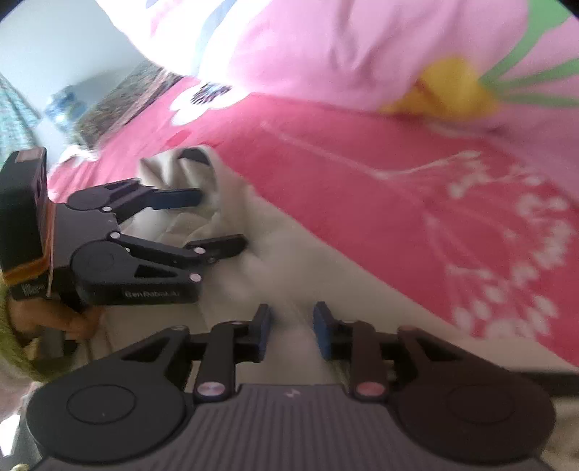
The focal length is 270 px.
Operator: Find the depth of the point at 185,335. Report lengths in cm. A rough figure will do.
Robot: approximately 8 cm
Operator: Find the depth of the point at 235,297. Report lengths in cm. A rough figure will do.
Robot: approximately 16 cm
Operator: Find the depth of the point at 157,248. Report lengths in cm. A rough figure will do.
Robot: approximately 15 cm
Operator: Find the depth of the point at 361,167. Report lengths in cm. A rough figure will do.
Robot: approximately 21 cm
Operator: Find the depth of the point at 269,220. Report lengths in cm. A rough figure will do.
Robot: approximately 19 cm
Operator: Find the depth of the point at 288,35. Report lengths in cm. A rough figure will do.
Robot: approximately 23 cm
